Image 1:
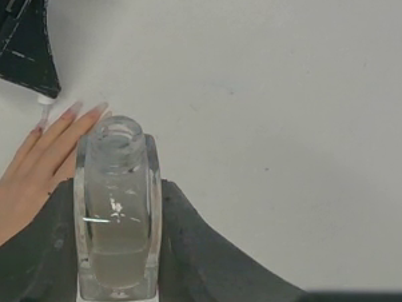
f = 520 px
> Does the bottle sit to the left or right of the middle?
left
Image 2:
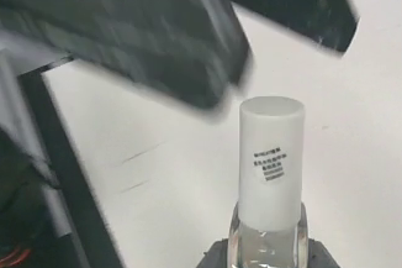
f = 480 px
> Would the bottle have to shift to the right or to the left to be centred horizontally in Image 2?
left
